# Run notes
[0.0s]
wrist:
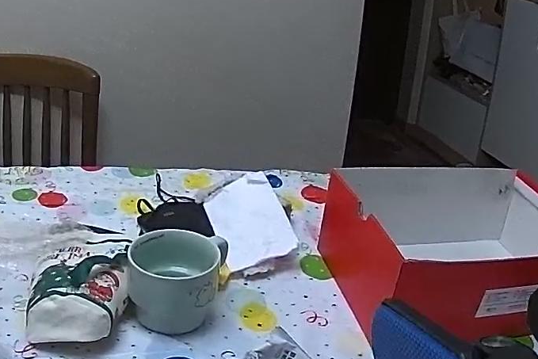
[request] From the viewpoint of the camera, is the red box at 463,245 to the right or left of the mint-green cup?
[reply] right
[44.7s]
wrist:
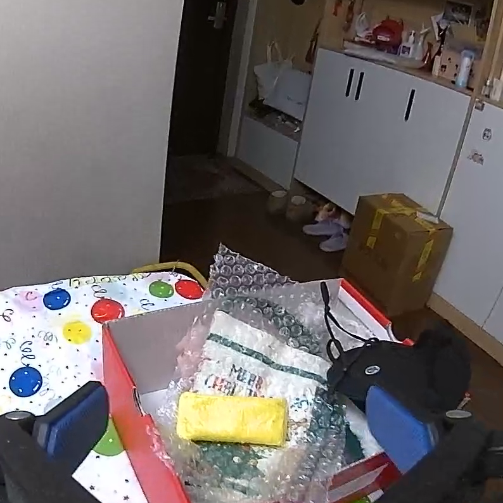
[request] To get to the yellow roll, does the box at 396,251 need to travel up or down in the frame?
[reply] down
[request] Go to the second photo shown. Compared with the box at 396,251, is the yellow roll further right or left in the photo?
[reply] left
